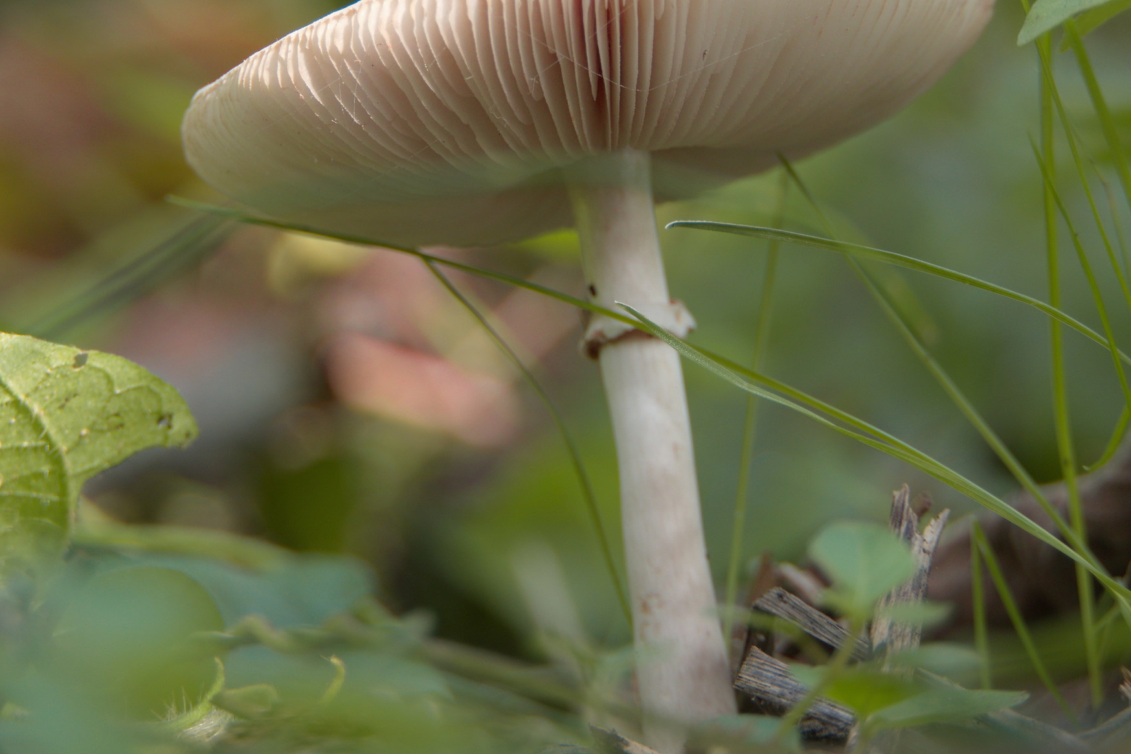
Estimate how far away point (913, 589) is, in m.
0.751
